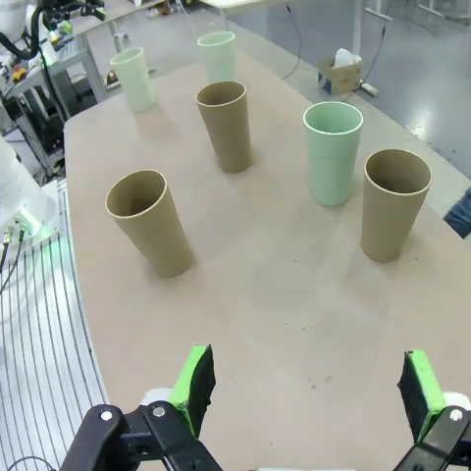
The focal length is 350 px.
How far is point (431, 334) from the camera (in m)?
0.448
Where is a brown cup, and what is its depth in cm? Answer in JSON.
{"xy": [394, 203], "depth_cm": 40.3}
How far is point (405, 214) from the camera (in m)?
0.420
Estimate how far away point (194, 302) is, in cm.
50.6
